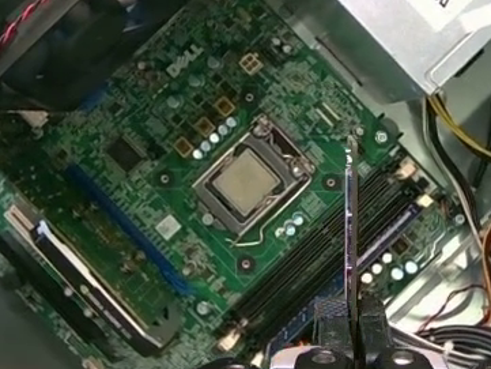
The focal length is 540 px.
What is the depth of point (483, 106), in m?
0.356
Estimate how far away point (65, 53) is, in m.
0.238
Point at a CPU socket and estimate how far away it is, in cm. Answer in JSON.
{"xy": [259, 177], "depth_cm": 33.8}
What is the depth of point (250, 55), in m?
0.336
